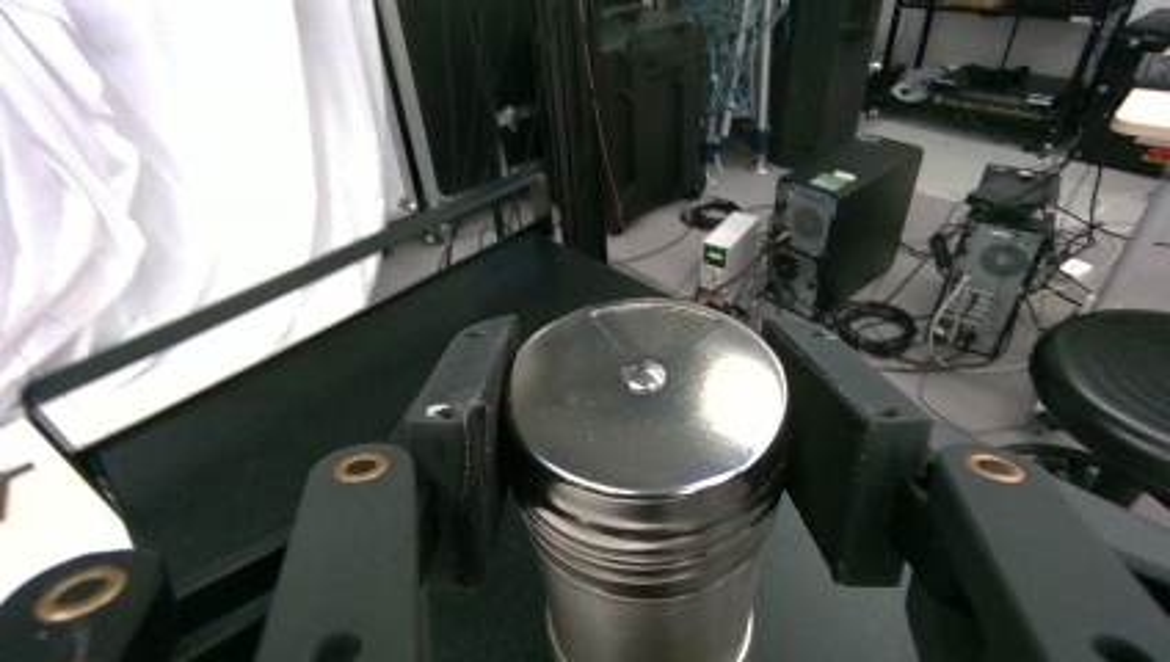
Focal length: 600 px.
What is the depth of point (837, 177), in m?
1.419
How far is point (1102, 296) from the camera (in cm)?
127.8
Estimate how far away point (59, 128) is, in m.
1.199
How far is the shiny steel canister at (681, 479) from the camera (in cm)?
7.5
